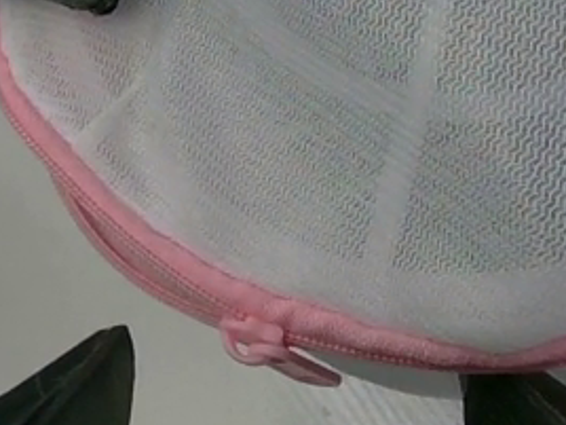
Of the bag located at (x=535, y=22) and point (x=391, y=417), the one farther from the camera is point (x=391, y=417).
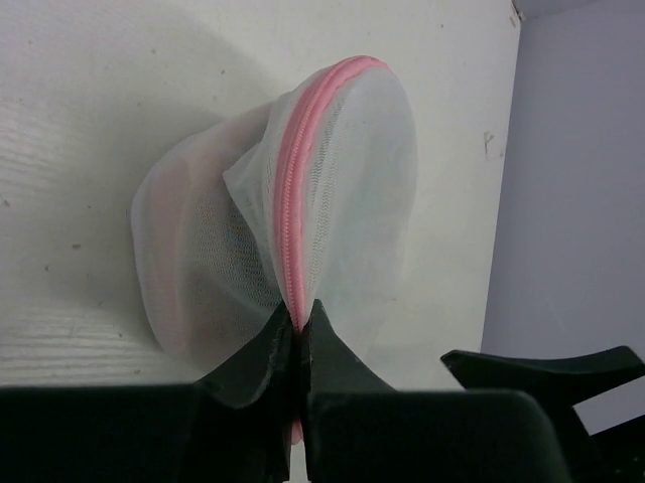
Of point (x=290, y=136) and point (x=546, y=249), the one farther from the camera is point (x=546, y=249).
